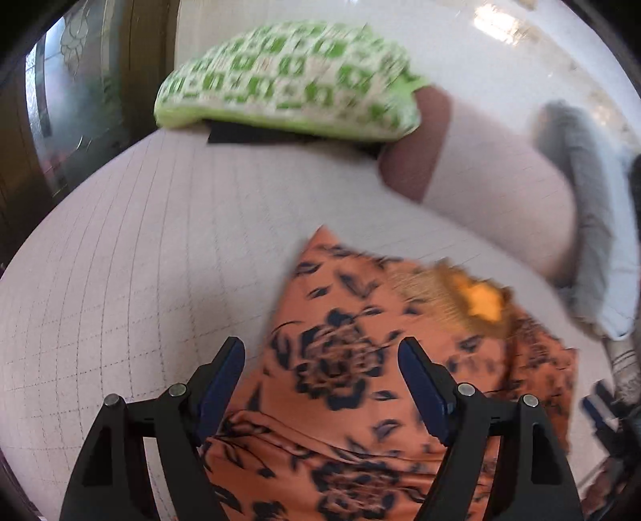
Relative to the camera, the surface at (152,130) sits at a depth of 67.4 centimeters.
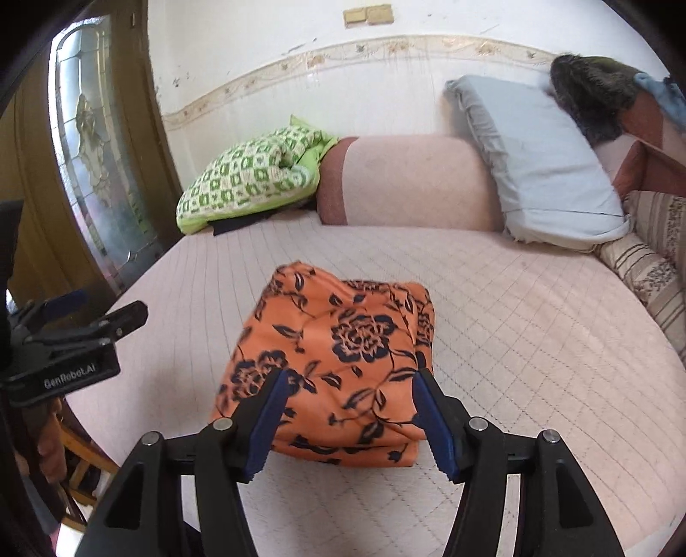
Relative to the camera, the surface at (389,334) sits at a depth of 27.7 centimeters.
